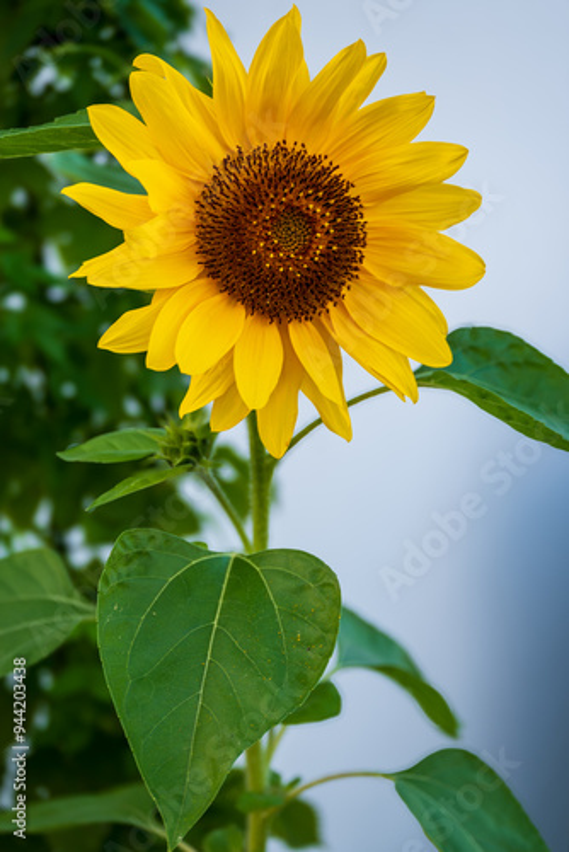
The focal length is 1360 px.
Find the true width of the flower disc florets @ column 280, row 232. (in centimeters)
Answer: 5.6 cm
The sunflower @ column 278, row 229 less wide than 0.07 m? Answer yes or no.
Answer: No
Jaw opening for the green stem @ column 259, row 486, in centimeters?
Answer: 0.7 cm
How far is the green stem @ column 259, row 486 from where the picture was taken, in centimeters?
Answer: 48.5 cm
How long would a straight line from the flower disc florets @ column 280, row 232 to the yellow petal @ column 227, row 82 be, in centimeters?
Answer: 5.7 cm
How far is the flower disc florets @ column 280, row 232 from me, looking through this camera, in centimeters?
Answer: 46.6 cm
